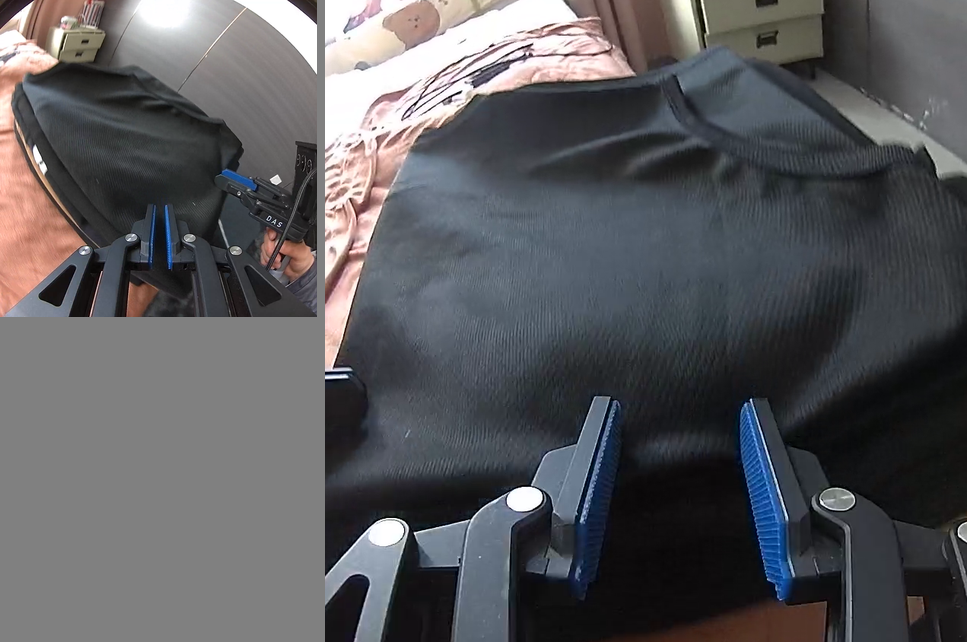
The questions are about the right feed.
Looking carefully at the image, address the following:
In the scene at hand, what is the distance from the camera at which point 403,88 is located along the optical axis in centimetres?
69.6

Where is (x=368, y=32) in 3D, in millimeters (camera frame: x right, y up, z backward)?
(-854, 838, -1030)

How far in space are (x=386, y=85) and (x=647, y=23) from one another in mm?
682

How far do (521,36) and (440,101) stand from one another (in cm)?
24.9

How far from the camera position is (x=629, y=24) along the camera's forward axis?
1.049m

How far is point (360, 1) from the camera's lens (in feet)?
3.524

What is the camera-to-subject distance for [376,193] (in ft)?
1.566

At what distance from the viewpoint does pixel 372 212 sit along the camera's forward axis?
45.1 cm

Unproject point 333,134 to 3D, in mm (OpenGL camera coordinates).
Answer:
(-589, 331, -681)

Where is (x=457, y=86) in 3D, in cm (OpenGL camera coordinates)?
(-28.9, 34.4, -60.2)

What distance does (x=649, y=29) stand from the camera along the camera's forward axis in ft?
3.517

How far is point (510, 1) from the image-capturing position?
106.5 centimetres

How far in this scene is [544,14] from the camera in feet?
2.722

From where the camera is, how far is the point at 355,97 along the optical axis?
78.9cm
